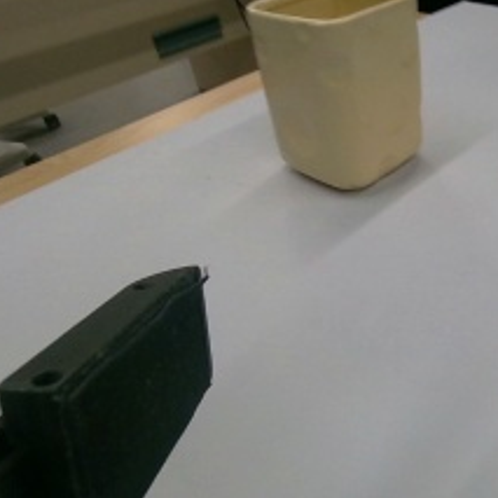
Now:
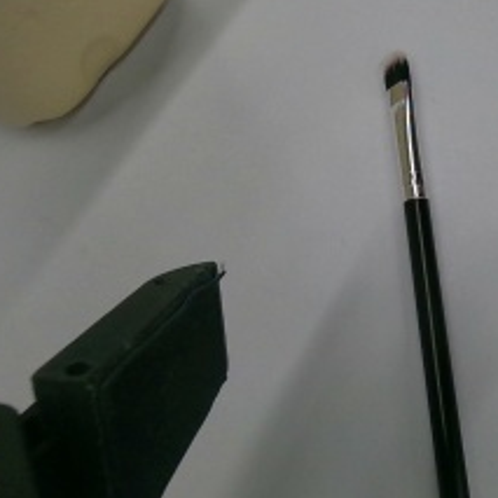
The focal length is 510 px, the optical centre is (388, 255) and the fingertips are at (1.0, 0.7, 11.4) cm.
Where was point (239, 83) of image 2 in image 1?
[448, 186]
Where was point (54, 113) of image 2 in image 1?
[360, 183]
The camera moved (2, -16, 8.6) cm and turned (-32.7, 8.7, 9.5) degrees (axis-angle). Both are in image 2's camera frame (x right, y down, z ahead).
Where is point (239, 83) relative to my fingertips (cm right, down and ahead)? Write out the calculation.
In image 1: (448, 186)
Lens distortion: small
Corrected for the turn = (448, 186) rotated by (32.7, -8.7, -9.5) degrees = (329, -182)
Shift in y = -182 - 83 = -265 px
Pixels from centre = -182 - 255 = -437 px
Depth = (focal length × move down - pixels from centre × move ahead) / shift = (510 × (-16) - (-437) × 8.6) / (-265) = (-8160 - (-3758.2)) / (-265) = -4401.8 / (-265) = 16.6 cm
Right of the camera = (x - centre x) × depth / focal length = (239 - 388) × 16.6 / 510 = -4.8 cm
Down from the camera = (y - centre y) × depth / focal length = (83 - 255) × 16.6 / 510 = -5.6 cm
From the fingertips = (right, down, depth) - fingertips = (-4.8, -5.6, 16.6) - (1.0, 0.7, 11.4) = (-5.8, -6.3, 5.2) cm
Would the fingertips close on that exact spot? no
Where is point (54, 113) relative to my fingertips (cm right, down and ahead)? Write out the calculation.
In image 1: (360, 183)
Lens distortion: small
Corrected for the turn = (360, 183) rotated by (32.7, -8.7, -9.5) degrees = (212, -174)
Shift in y = -174 - 113 = -287 px
Pixels from centre = -174 - 255 = -429 px
Depth = (focal length × move down - pixels from centre × move ahead) / shift = (510 × (-16) - (-429) × 8.6) / (-287) = (-8160 - (-3689.4)) / (-287) = -4470.6 / (-287) = 15.6 cm
Right of the camera = (x - centre x) × depth / focal length = (54 - 388) × 15.6 / 510 = -10.2 cm
Down from the camera = (y - centre y) × depth / focal length = (113 - 255) × 15.6 / 510 = -4.3 cm
From the fingertips = (right, down, depth) - fingertips = (-10.2, -4.3, 15.6) - (1.0, 0.7, 11.4) = (-11.2, -5.0, 4.2) cm
Would the fingertips close on that exact spot? no
